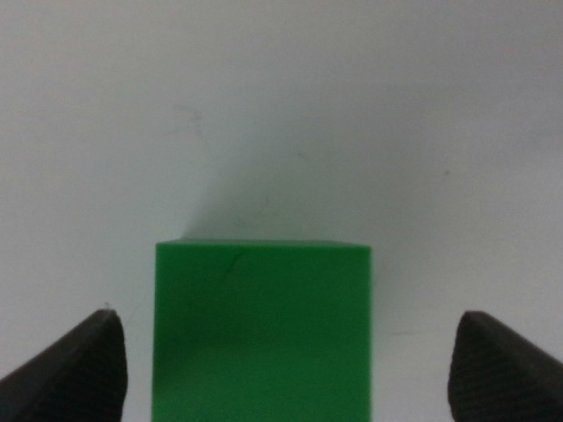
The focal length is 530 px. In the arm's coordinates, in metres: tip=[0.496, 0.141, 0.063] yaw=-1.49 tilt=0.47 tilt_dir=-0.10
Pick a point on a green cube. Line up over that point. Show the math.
Green cube: pixel (263, 328)
Where the gripper would land: (283, 359)
Gap right in the image ≈ -0.005 m
Gap up in the image ≈ 0.007 m
Image right, in the arm's axes = (cos(yaw), sin(yaw)) = (cos(-1.49), sin(-1.49)) = (0.081, -0.997)
Image up, in the arm's axes = (-sin(yaw), cos(yaw)) = (0.997, 0.081)
Move = gap right × image right + gap up × image up = -0.005 × (0.081, -0.997) + 0.007 × (0.997, 0.081) = (0.007, 0.006) m
New position = tip + move = (0.496, 0.141) + (0.007, 0.006) = (0.503, 0.147) m
Length of the move = √(0.007² + 0.006²) = 0.009 m
Lined up before the move (within 0.02 m)? 0.009 < 0.02, so yes
